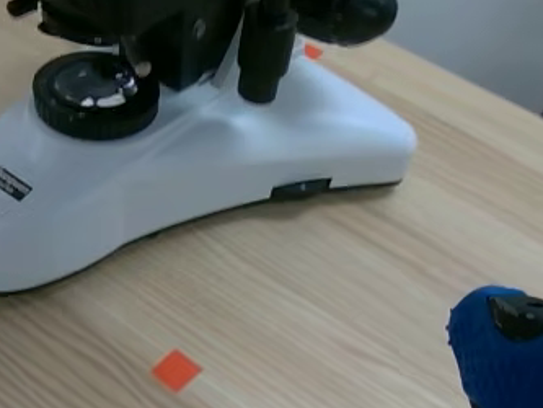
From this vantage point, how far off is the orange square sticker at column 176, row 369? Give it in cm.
33.8
